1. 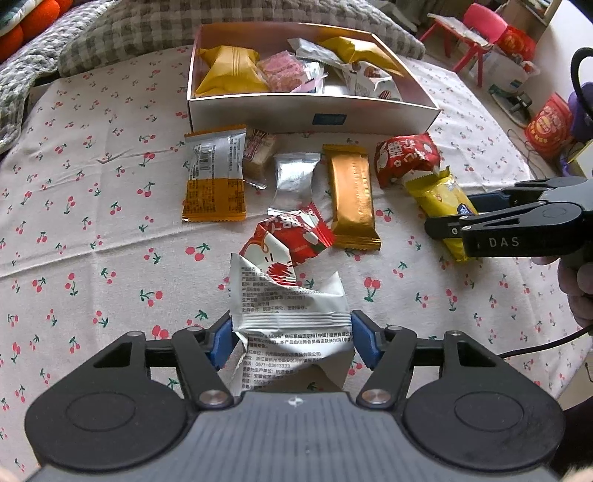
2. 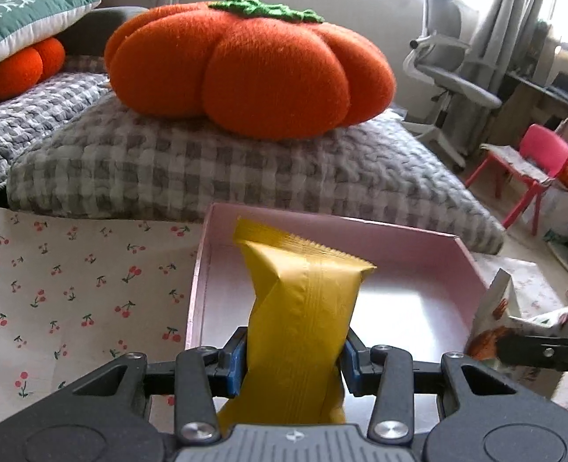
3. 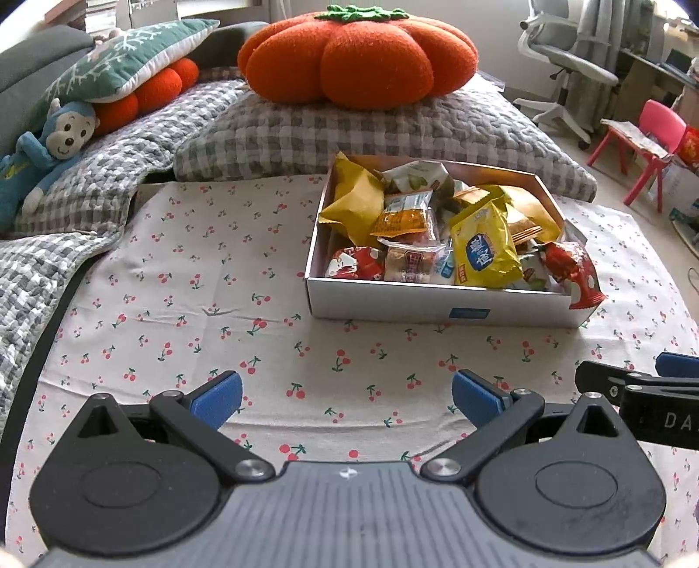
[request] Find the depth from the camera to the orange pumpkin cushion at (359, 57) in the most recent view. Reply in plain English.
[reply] 30.1 cm or so.
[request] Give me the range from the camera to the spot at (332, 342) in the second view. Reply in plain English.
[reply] Roughly 11.4 cm from the viewpoint.
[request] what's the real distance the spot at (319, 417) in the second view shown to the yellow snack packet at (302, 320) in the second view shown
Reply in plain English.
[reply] Just about 3.9 cm.
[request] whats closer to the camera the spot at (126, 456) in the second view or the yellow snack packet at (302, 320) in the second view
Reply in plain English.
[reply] It's the spot at (126, 456) in the second view.
